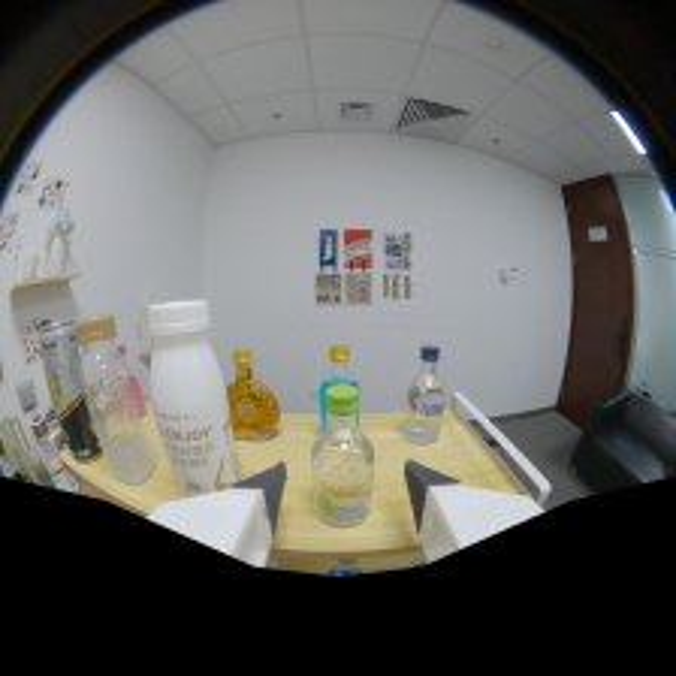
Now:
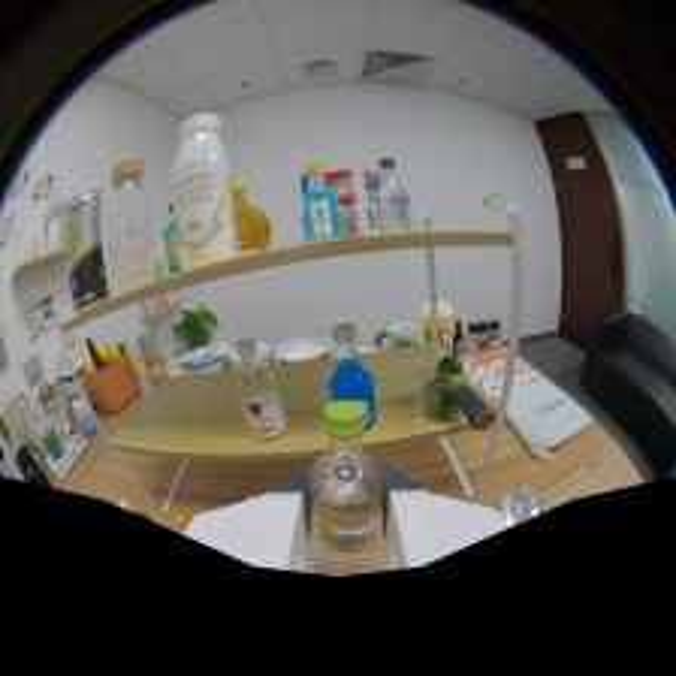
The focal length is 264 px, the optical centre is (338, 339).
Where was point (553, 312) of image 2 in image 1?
[554, 388]
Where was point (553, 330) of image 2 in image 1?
[551, 405]
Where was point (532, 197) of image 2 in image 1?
[549, 271]
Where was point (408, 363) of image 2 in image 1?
hidden
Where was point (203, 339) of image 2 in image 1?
hidden
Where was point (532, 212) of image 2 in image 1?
[547, 287]
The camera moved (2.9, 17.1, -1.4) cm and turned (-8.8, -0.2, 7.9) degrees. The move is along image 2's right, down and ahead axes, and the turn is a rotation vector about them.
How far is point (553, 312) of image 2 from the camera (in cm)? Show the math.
In image 1: (554, 388)
Lens distortion: too large to triangulate
Depth by eye ≈ 211.4 cm
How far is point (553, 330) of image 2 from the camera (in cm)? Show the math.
In image 1: (551, 405)
Lens distortion: too large to triangulate
Depth by eye ≈ 218.3 cm
